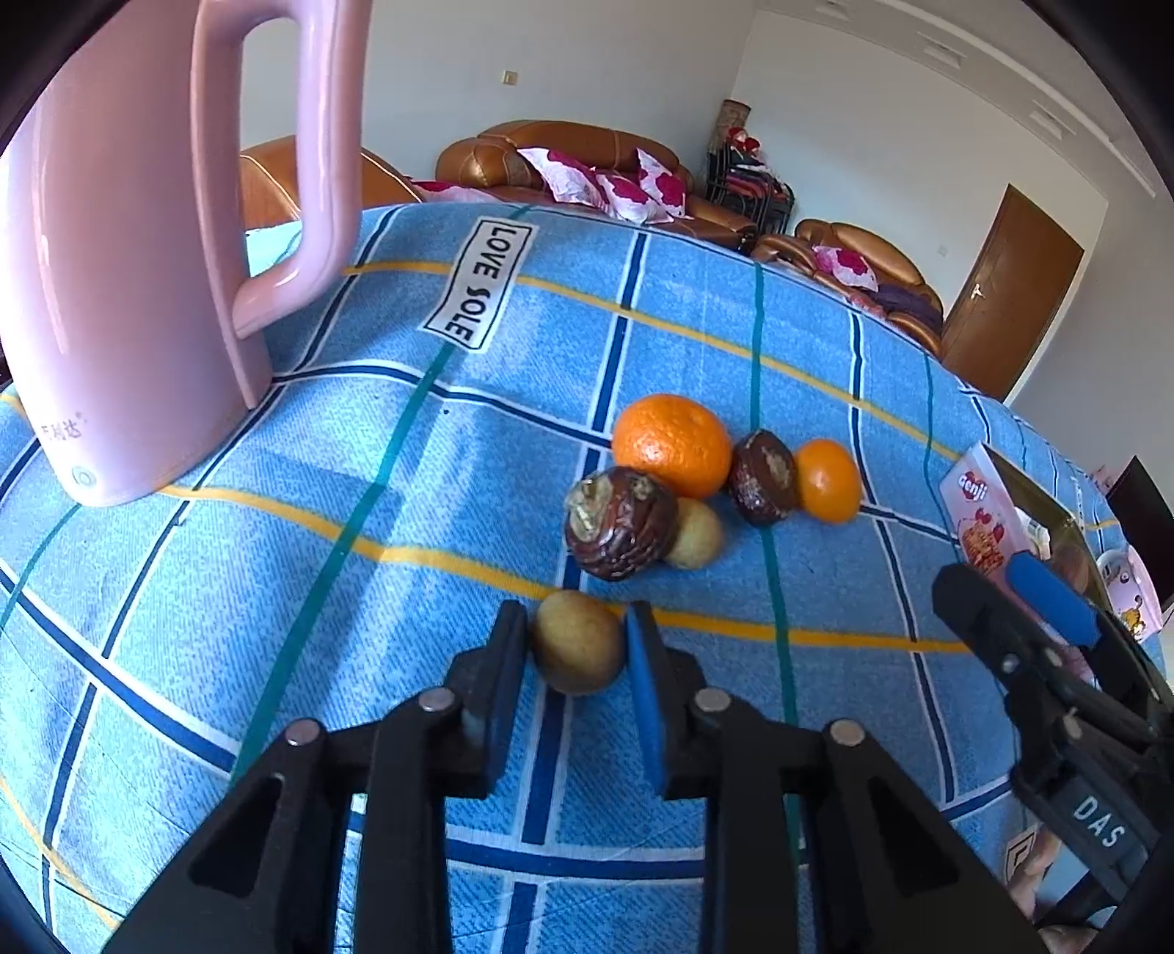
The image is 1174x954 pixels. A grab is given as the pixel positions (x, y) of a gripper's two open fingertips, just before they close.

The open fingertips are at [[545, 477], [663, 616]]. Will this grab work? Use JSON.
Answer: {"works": true}

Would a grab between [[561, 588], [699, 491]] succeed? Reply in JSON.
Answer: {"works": false, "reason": "blocked"}

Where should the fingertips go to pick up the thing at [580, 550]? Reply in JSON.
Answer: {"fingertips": [[530, 552], [726, 524]]}

